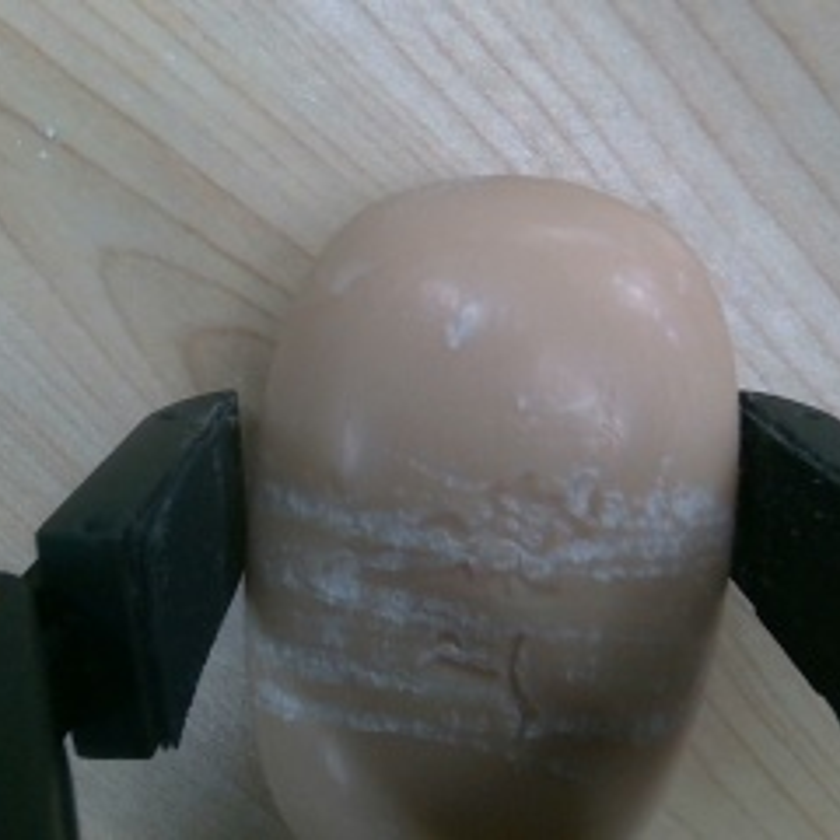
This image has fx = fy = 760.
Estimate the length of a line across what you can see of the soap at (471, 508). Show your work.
Actual span ~ 4.9 cm
Edge pixels: (253, 503), (732, 515)
Apparent span = sqrt((732 - 253)**2 + (515 - 503)**2) = 479 px
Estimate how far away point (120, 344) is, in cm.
10.3
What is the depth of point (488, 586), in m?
0.07
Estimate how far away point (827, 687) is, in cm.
7.6
